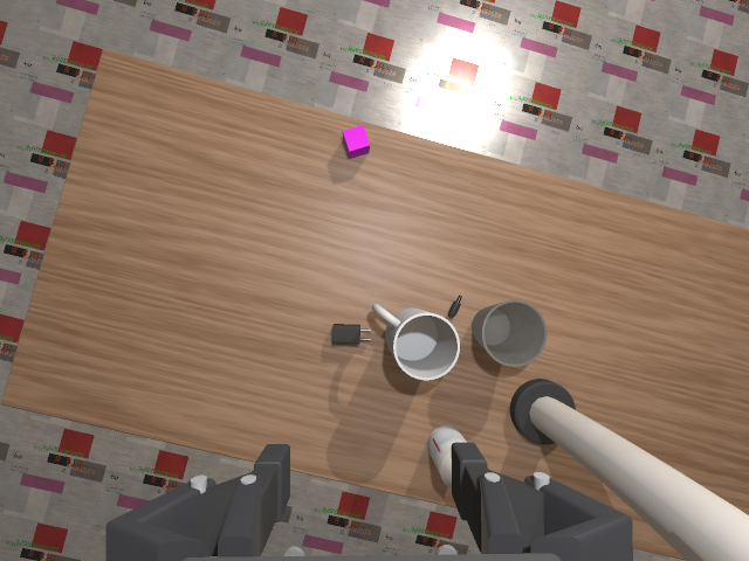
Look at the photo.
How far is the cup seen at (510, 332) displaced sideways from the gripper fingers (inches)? right by 8 in
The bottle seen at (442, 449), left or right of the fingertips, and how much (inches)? right by 4 in
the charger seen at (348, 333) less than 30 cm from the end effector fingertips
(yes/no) no
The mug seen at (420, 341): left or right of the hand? right
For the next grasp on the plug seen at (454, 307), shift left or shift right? right
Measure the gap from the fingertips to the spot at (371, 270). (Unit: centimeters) 41 cm
